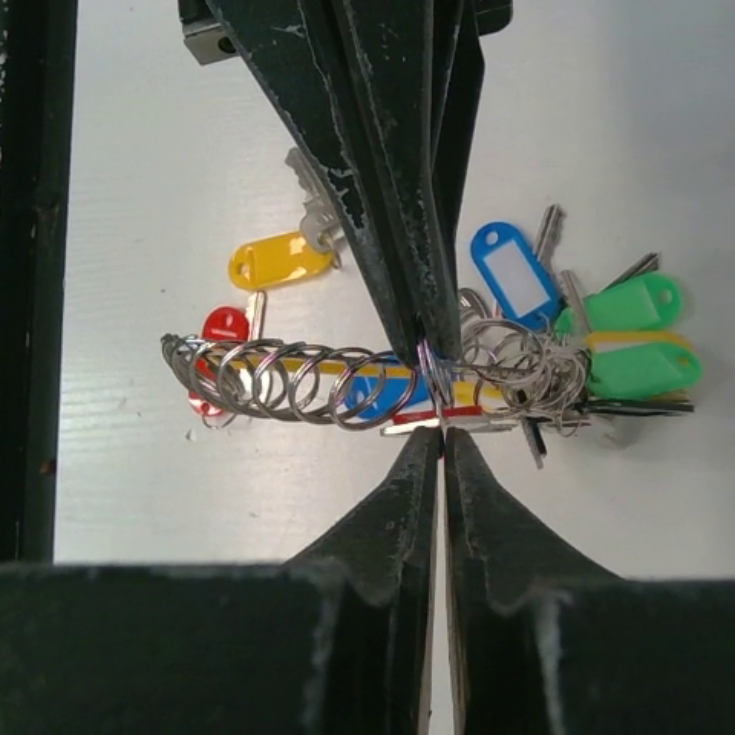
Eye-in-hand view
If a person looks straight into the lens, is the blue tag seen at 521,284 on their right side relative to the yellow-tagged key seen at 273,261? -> no
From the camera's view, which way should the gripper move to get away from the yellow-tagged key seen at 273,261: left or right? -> right
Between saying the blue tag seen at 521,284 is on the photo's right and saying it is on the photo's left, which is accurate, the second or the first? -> the first
